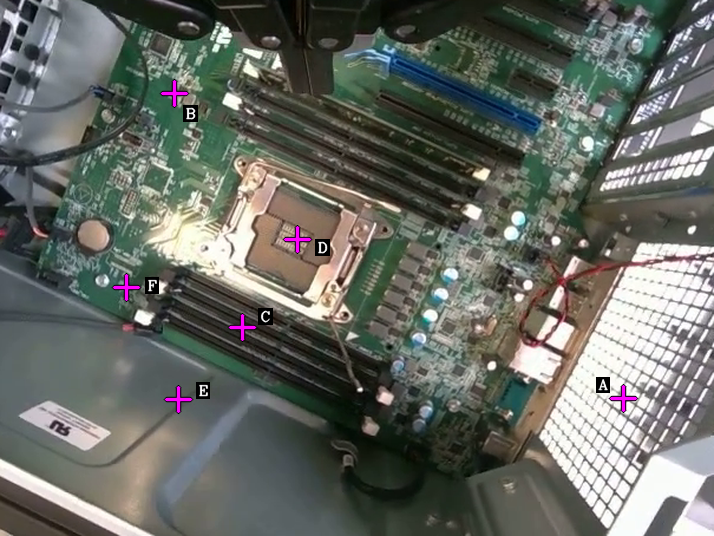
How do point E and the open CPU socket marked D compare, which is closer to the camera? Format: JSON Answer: {"answer": "point E"}
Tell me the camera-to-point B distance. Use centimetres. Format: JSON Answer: {"answer_cm": 27.3}
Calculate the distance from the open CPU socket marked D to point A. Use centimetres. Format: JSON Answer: {"answer_cm": 18.1}
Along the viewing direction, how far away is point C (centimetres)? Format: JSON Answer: {"answer_cm": 28.3}
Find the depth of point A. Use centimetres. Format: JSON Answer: {"answer_cm": 18.8}
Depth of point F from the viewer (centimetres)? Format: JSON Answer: {"answer_cm": 28.7}
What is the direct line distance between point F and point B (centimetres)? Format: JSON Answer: {"answer_cm": 12.2}
